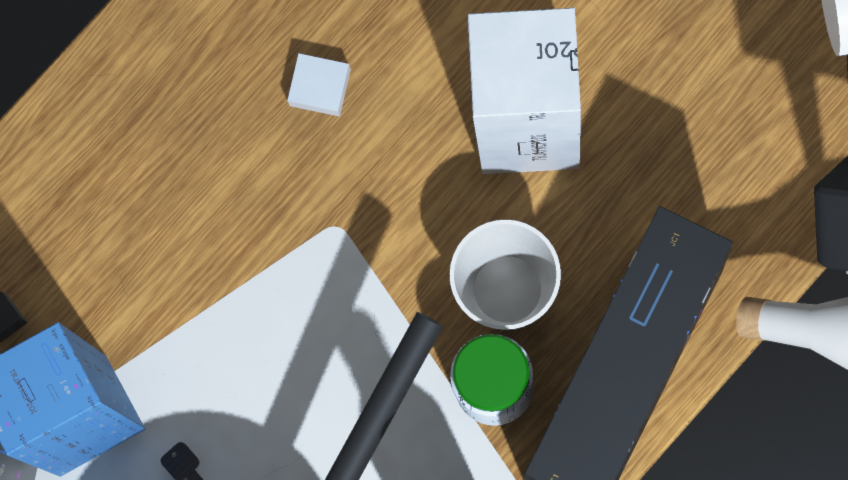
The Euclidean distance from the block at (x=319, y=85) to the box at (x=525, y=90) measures 0.9 feet.
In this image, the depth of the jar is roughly 6.6 feet.
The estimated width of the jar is 0.2 feet.
